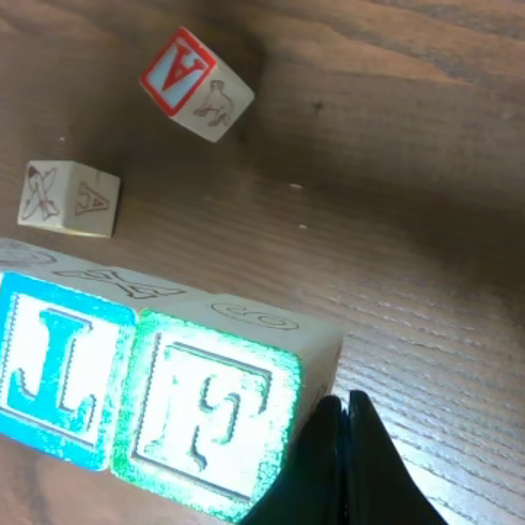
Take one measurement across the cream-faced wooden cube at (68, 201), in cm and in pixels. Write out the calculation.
Real size ≈ 3.2 cm
Edge pixels: (63, 232), (76, 162)
Size in pixels = √((76 - 63)² + (232 - 162)²) = 71 px
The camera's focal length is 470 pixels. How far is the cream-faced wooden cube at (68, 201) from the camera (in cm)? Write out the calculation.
Depth = focal length · real size / size in pixels = 470 · 3.2 / 71 = 21.2 cm
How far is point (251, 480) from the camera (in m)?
0.074
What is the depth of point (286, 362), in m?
0.074
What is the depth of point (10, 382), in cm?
8.8
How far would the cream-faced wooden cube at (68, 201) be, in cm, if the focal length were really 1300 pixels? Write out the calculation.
Depth = focal length · real size / size in pixels = 1300 · 3.2 / 71 = 58.6 cm
